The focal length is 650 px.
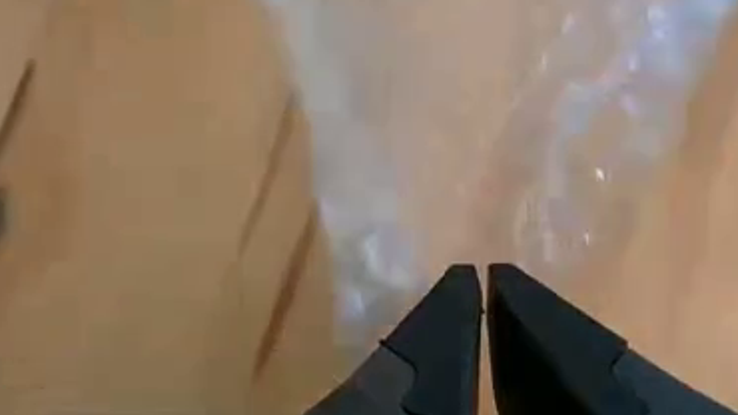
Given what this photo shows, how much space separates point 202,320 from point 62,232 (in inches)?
0.96

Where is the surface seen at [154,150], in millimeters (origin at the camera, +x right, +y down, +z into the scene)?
(-33, -9, 103)

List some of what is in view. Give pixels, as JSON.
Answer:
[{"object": "wrap", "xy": [427, 246]}]

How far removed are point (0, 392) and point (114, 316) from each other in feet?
0.059

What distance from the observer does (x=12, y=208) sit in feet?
0.317

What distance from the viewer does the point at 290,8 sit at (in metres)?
0.111

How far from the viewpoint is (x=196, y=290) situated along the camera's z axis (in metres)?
0.103

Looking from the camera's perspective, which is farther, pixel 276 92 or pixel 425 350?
pixel 276 92

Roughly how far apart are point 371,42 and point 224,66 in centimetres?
2.7

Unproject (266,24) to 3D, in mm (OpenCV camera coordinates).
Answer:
(-17, -31, 110)

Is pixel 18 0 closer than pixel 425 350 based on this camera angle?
No

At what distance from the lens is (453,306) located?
0.086m

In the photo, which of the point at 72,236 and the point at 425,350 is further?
the point at 72,236

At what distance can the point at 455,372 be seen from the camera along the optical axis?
69mm

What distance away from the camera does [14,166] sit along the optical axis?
0.098 metres

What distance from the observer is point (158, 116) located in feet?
0.339

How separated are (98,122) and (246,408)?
0.050m

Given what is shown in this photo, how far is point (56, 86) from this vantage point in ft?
0.329
